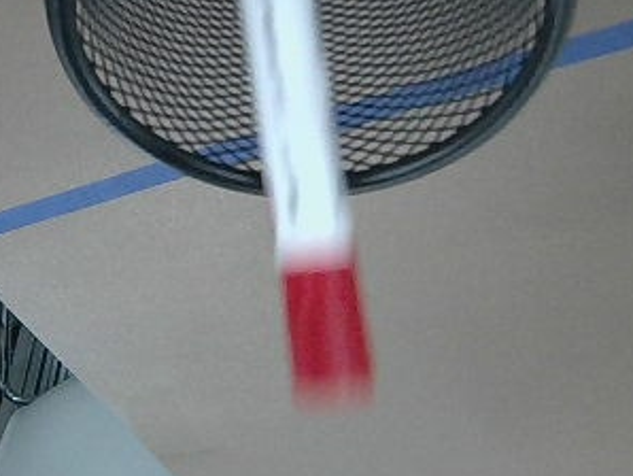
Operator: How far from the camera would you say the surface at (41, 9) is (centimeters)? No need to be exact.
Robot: Approximately 30cm.
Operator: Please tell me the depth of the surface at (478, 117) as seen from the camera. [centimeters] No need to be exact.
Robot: Approximately 20cm.
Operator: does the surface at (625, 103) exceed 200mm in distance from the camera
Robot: Yes.
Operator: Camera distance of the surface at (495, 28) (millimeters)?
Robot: Approximately 204mm.
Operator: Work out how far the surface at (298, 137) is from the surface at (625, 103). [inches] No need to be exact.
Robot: Approximately 7in.
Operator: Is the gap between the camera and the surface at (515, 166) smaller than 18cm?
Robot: No.
